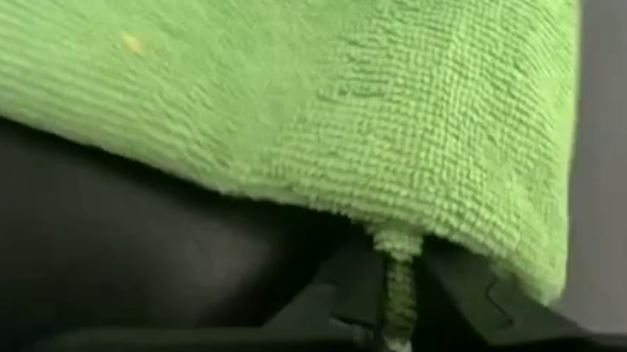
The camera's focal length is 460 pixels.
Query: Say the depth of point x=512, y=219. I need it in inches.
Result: 3.5in
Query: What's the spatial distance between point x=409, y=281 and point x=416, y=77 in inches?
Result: 1.7in
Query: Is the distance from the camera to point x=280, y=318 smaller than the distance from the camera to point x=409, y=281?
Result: yes
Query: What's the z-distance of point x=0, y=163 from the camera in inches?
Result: 3.5in
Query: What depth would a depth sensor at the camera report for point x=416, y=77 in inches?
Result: 3.9in
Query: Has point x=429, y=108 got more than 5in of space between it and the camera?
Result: no
